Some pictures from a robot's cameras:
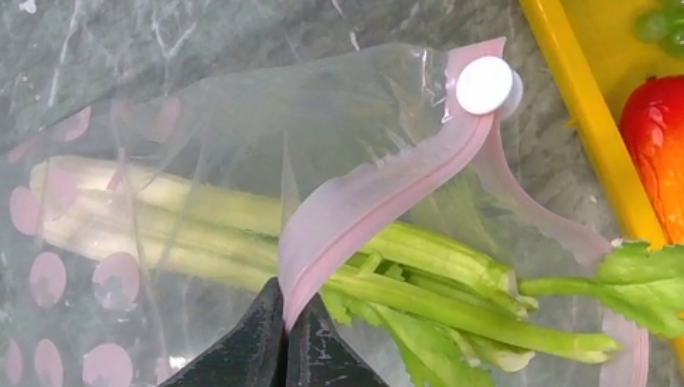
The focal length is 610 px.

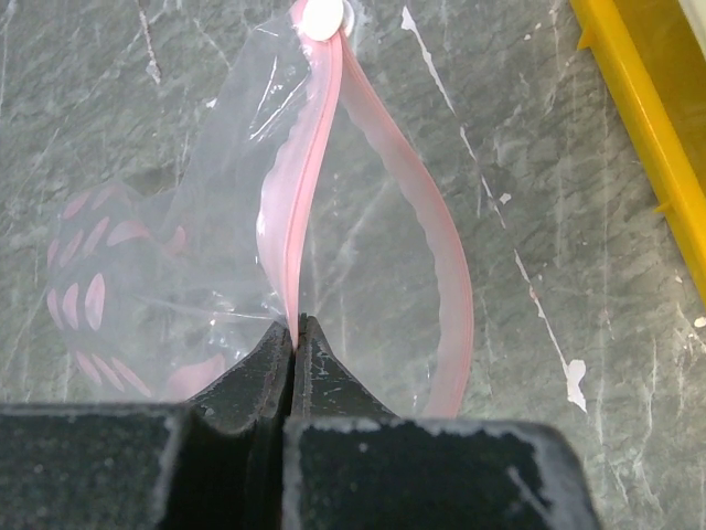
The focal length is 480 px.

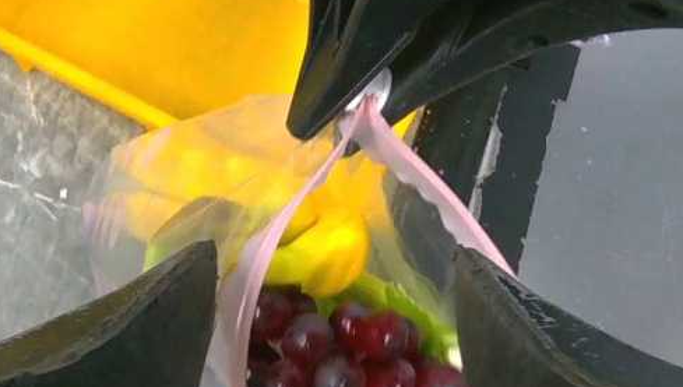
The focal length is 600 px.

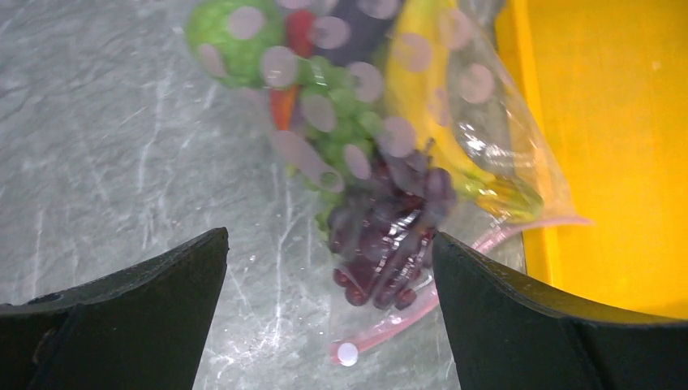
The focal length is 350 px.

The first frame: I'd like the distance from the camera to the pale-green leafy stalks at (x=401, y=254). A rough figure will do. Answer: That's 234 mm.
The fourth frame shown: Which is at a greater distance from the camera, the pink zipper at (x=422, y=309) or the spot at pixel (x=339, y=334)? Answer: The spot at pixel (x=339, y=334), it's more distant.
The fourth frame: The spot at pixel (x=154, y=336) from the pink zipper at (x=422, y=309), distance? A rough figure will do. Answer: Around 224 mm, point to point.
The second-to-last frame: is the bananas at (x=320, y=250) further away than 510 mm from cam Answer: No.
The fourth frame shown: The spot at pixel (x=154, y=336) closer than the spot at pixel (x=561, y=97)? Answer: Yes.
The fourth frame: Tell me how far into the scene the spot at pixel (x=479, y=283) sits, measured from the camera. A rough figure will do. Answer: Maybe 98 mm.
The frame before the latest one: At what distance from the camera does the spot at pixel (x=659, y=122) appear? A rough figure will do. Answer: Roughly 568 mm from the viewpoint.
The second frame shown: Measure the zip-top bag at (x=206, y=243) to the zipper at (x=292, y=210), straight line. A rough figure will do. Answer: Looks like 270 mm.
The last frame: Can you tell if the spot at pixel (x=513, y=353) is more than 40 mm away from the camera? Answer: Yes.
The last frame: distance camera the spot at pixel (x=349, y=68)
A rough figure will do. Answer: Its depth is about 221 mm.
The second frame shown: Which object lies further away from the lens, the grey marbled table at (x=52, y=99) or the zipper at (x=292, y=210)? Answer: The grey marbled table is further away.
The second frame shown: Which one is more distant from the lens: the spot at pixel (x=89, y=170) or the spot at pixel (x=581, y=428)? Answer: The spot at pixel (x=89, y=170) is the farther one.
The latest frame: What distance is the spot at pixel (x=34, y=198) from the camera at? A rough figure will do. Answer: 331 mm, roughly.
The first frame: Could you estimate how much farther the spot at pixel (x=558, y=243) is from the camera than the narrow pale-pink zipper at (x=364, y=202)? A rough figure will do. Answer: Roughly 91 mm.
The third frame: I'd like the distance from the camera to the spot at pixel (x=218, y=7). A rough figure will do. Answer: The camera is 566 mm from the spot at pixel (x=218, y=7).
